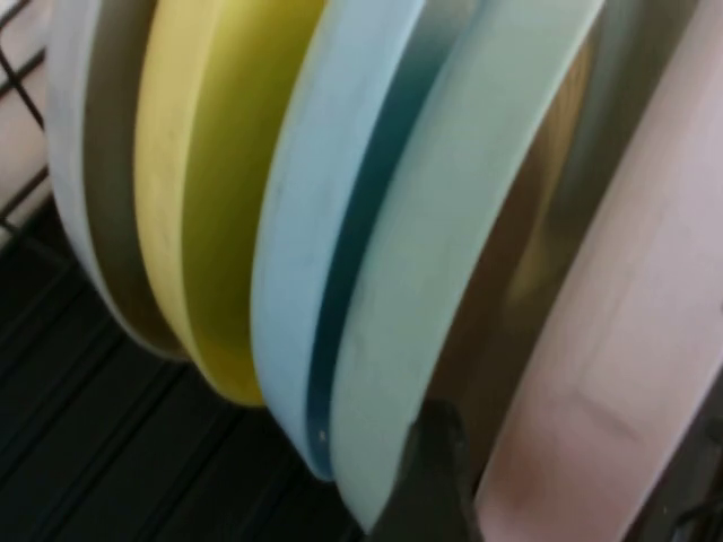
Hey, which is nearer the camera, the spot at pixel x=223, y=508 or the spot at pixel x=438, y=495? the spot at pixel x=438, y=495
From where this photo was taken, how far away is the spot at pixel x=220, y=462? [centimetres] 27.7 centimeters
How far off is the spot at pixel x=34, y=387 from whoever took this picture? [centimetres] 29.6 centimeters
